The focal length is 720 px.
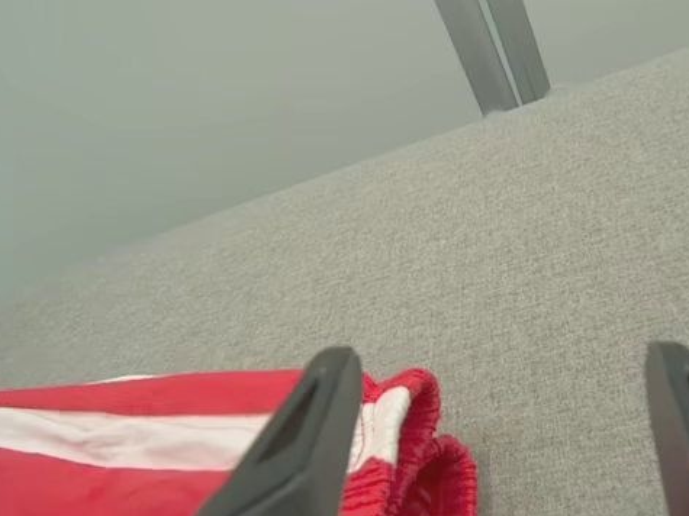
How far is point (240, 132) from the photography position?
30.63 inches

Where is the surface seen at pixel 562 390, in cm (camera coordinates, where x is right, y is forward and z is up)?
(6.8, 21.5, -4.2)

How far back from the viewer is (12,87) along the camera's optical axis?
792mm

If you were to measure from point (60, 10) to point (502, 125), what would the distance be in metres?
0.51

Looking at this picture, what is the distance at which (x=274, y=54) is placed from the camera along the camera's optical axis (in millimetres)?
722

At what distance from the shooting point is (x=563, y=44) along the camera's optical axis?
2.185 feet

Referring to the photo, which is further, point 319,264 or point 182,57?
point 182,57

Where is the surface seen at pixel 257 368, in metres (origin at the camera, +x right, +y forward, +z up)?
(-0.034, 0.303, -0.046)

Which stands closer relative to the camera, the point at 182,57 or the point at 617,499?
the point at 617,499

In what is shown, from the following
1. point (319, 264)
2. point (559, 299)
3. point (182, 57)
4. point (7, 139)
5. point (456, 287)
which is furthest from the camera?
point (7, 139)

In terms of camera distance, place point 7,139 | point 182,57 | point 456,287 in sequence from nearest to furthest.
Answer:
point 456,287, point 182,57, point 7,139

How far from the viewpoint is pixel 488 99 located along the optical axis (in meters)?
0.71

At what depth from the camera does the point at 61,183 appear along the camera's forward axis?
85.1 cm

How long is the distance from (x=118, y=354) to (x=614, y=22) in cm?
52.1

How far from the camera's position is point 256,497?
0.268 feet

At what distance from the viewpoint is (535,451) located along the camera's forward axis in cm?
20.2

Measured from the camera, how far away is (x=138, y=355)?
14.23 inches

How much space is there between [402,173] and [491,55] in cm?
33.7

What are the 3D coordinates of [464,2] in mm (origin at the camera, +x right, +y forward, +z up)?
(112, 662, 234)

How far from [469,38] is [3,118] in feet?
1.59

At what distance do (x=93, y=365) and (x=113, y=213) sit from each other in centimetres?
51.7

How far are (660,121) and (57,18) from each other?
610 mm

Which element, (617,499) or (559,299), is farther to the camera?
(559,299)
